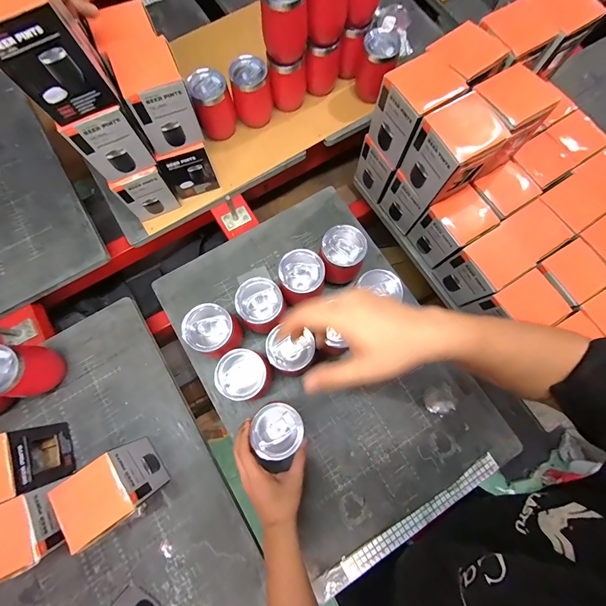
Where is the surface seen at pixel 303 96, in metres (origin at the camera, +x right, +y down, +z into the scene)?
(0.001, -0.484, 0.707)

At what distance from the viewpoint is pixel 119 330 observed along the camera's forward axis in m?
0.589

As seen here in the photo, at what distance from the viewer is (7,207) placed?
25.92 inches

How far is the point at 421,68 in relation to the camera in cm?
44.1

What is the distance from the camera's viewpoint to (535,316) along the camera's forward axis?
53.8cm

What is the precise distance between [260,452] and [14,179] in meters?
0.805

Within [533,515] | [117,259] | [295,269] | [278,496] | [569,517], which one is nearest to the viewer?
[569,517]

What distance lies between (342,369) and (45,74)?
48.8cm

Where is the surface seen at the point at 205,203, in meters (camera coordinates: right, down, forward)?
(-0.217, -0.223, 0.675)

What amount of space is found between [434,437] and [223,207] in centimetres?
64.3

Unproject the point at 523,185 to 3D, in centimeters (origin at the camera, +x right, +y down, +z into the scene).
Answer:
(39.5, -21.0, 54.1)

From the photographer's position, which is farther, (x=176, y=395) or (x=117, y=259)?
(x=117, y=259)

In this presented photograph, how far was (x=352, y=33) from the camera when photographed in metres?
0.653

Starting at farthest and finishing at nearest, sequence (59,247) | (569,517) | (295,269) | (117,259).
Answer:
(117,259) > (59,247) > (295,269) > (569,517)

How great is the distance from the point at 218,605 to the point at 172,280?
1.858 ft

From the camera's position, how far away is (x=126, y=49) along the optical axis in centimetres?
45.8

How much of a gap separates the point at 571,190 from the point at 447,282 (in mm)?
256

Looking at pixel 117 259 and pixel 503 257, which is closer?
pixel 503 257

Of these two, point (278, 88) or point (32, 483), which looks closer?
point (32, 483)

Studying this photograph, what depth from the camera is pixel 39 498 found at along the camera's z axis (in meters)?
0.435

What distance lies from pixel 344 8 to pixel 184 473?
0.923 m

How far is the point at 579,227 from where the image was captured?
524 mm

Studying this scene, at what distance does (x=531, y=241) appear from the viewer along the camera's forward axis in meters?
0.532
